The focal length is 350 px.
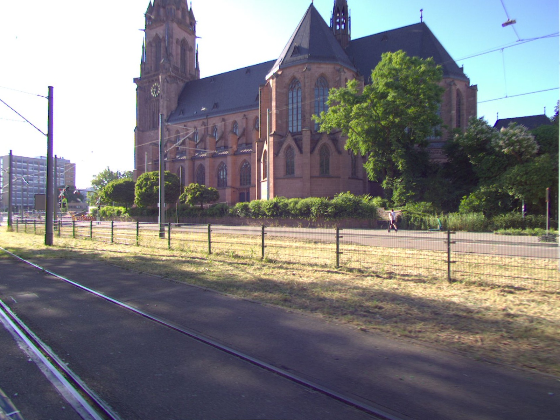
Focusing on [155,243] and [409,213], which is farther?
[409,213]

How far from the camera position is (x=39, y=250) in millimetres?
9127

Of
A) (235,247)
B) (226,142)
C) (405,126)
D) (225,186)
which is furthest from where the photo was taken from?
(226,142)

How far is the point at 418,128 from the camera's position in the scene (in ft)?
106

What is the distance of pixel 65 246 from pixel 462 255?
10.9 m

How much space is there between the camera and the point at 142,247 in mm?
9791

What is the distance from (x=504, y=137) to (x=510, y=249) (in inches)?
771

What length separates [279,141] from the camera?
4626cm

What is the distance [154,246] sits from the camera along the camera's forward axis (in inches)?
388

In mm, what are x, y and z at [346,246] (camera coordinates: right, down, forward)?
(2009, 1082, 10716)

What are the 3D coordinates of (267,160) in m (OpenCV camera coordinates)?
(-1.55, -5.69, 41.03)

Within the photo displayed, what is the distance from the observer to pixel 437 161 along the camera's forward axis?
36921mm

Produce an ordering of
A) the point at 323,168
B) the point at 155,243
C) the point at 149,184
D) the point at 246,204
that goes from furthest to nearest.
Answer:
1. the point at 149,184
2. the point at 323,168
3. the point at 246,204
4. the point at 155,243

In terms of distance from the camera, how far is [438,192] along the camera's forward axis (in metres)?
34.8

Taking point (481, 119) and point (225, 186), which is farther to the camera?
point (225, 186)

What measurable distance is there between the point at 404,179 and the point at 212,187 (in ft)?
80.2

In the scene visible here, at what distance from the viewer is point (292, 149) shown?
4515 centimetres

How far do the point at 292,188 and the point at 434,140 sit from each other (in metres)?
22.4

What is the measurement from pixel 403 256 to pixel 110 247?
7.96 metres

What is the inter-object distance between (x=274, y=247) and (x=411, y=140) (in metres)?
32.8

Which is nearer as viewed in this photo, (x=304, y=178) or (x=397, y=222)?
(x=397, y=222)

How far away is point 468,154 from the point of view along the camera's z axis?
36.4 metres

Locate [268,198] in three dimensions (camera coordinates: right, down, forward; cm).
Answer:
(-131, -124, 3825)
